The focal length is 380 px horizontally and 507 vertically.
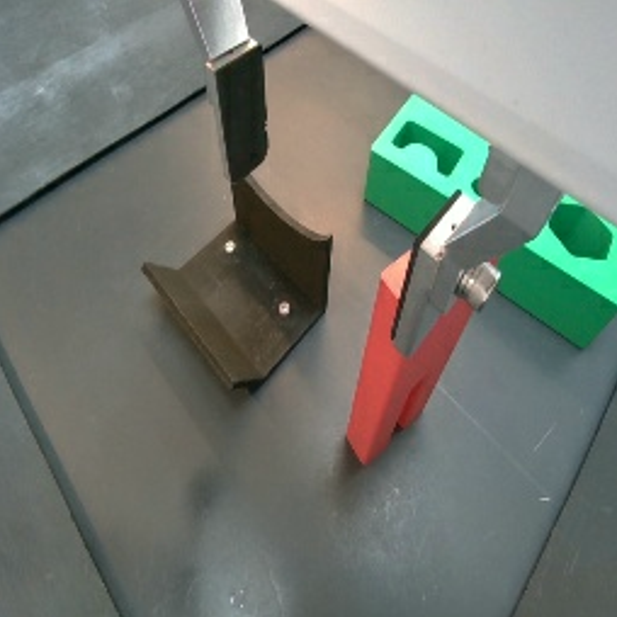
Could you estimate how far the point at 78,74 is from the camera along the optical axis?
41.2 cm

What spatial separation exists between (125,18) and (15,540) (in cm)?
41.7

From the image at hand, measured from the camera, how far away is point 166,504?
0.272m

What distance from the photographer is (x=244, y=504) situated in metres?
0.274

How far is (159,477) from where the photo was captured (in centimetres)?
28.0

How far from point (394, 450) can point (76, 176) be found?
40.0 cm

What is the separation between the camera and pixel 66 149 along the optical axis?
1.338 ft

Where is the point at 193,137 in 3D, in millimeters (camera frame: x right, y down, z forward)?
(-138, -154, 450)

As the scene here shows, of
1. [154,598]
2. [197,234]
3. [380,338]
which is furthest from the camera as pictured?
[197,234]

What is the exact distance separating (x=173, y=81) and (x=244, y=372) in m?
0.324

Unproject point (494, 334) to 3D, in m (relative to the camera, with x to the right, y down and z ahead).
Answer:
(0.166, 0.017, 0.340)

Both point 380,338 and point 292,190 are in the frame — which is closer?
point 380,338

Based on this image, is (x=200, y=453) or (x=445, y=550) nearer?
(x=445, y=550)

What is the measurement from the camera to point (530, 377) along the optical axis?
322mm

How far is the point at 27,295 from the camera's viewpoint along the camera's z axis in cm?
34.7

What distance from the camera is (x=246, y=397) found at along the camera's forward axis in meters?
0.309

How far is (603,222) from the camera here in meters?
0.334

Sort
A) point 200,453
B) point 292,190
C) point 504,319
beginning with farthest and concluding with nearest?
point 292,190, point 504,319, point 200,453

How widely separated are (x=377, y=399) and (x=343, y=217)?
0.669 ft

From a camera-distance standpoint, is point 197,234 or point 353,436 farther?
point 197,234

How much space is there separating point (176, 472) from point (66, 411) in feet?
0.334

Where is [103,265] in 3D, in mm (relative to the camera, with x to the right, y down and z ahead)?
(-200, -31, 364)

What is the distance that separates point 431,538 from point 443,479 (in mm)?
34
